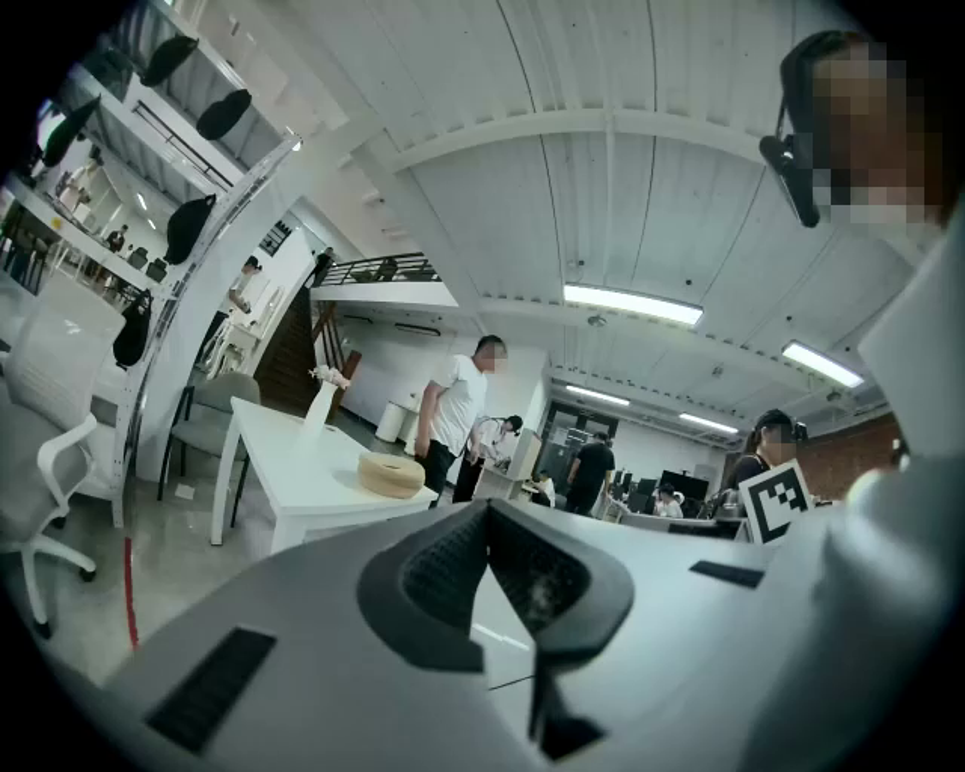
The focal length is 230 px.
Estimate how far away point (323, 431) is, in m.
0.961
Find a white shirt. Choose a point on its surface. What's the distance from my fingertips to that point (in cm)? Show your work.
Where the fingertips would meet: at (498, 490), depth ≈ 11.0 cm
White shirt: at (460, 403), depth ≈ 152.5 cm
Ahead = object depth − fingertip depth = 152.5 − 11.0 = 141.5 cm
Right of the fingertips ≈ -15.5 cm
Down from the fingertips ≈ 6.3 cm
Distance = √(ahead² + right² + down²) = √(141.5² + (-15.5)² + 6.3²) = 142.5 cm
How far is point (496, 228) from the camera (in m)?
1.886
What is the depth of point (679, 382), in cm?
293.9
